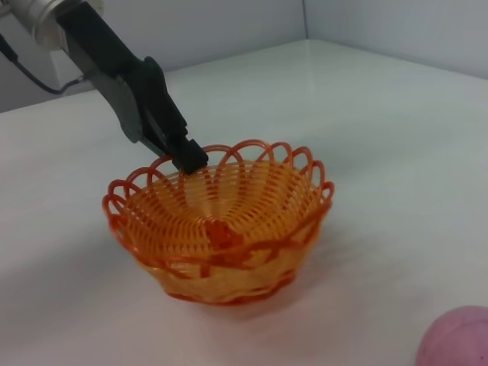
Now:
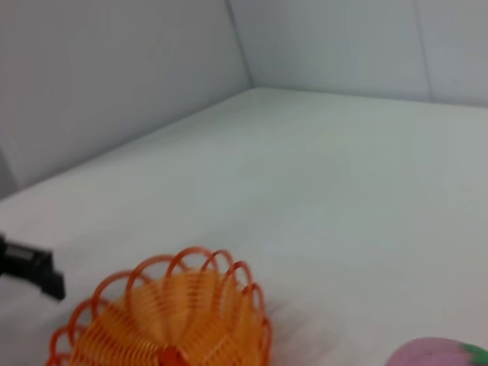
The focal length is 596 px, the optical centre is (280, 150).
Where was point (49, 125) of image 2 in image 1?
hidden
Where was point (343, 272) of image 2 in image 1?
[385, 231]
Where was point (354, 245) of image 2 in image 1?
[399, 207]
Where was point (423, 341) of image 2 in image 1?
[476, 309]
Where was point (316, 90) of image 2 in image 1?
[374, 51]
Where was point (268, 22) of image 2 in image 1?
out of view
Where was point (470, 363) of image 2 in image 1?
out of view
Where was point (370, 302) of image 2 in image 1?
[411, 265]
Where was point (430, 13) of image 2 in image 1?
out of view
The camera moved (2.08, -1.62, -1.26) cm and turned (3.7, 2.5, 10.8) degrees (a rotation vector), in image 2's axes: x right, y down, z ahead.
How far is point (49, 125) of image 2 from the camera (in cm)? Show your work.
Same point in image 1: hidden, so can't triangulate
Depth ~ 86.3 cm
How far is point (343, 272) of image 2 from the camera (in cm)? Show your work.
Same point in image 1: (385, 231)
Lens distortion: small
Corrected for the turn = (385, 231) rotated by (-3.7, -2.5, -10.8) degrees = (376, 251)
Shift in x = 376 - 343 = 33 px
Pixels from centre = 376 - 280 = 96 px
Depth = (focal length * move right - pixels from centre * move ahead) / shift = (596 * 2.08 - 96 * (-1.26)) / 33 = (1239.68 - (-120.96)) / 33 = 1360.64 / 33 = 41.2 cm
